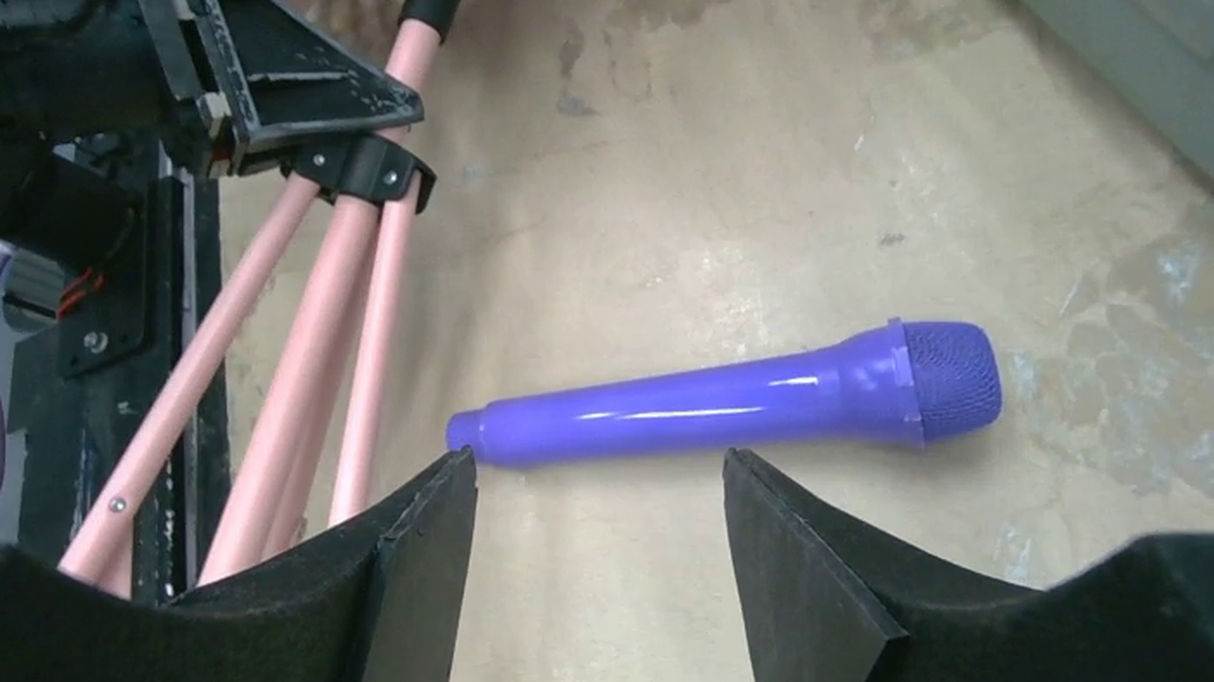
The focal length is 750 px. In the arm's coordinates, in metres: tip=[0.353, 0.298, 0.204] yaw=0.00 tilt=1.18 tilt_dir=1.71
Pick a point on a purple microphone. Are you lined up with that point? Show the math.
Purple microphone: at (676, 412)
Where the gripper would land if lowered vertically: (749, 549)
Gap right in the picture ≈ -0.021 m
Gap up in the picture ≈ 0.052 m
Picture right, in the arm's axes = (cos(yaw), sin(yaw)) = (cos(0.00), sin(0.00)) = (1.000, 0.000)
Picture up, in the arm's axes = (-sin(yaw), cos(yaw)) = (0.000, 1.000)
Move = gap right · picture right + gap up · picture up = -0.021 · (1.000, 0.000) + 0.052 · (0.000, 1.000) = (-0.021, 0.052) m
New position = tip + move = (0.353, 0.298) + (-0.021, 0.052) = (0.332, 0.350) m
Distance to move = √((-0.021)² + 0.052²) = 0.056 m
Lined up (within 0.02 m)? 0.056 ≥ 0.02, so no
